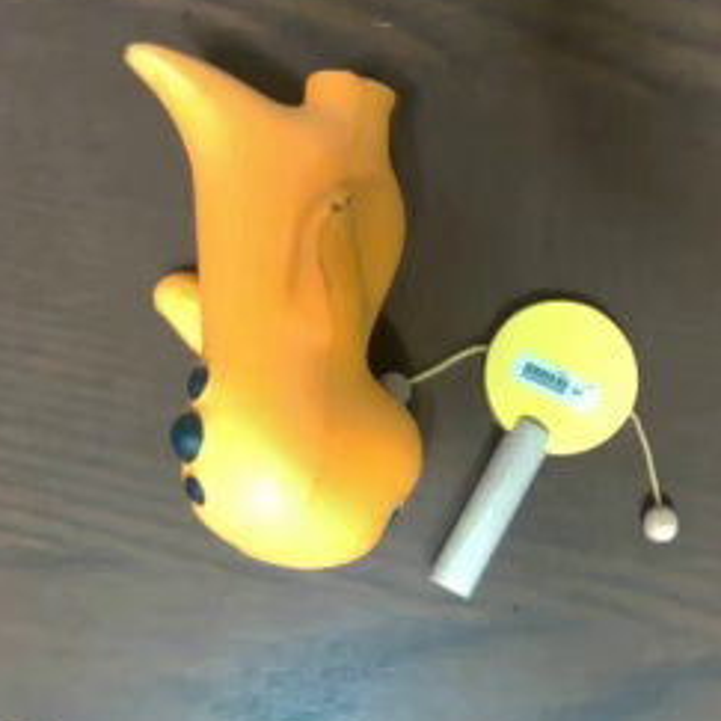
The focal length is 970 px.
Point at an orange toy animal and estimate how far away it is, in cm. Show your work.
Location: (295, 437)
Endpoints: (261, 97), (300, 567)
Size in the image = sqrt((300 - 261)^2 + (567 - 97)^2) = 472 px
Actual size: about 13.0 cm
Depth = focal length * actual size / size in the image = 970 * 13.0 / 472 = 26.7 cm
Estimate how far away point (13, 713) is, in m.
0.306
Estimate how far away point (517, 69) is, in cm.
32.8
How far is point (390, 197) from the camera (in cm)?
27.8
